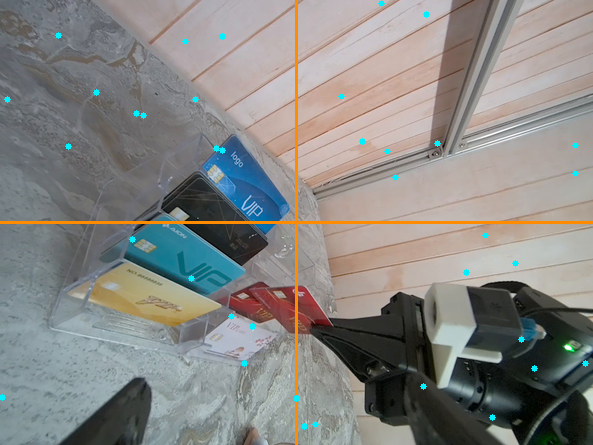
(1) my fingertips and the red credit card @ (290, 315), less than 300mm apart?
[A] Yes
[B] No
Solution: A
